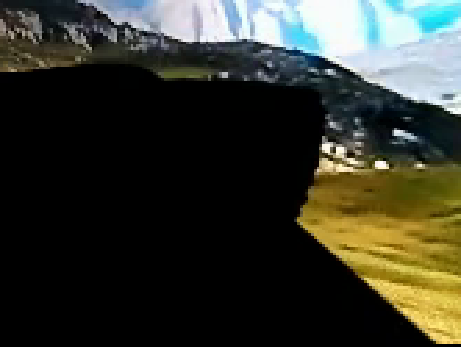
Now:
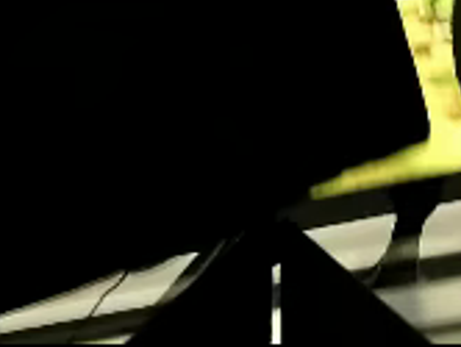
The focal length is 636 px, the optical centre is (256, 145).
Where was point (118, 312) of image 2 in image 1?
out of view
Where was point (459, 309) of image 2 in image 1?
out of view
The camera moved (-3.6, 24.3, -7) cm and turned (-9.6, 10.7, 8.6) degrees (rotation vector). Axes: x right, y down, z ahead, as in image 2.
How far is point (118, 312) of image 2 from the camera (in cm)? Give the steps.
Match in image 1: out of view, so can't triangulate
Depth by eye ≈ 43.0 cm
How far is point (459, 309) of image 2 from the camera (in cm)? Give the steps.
Match in image 1: out of view, so can't triangulate
Depth by eye ≈ 38.5 cm
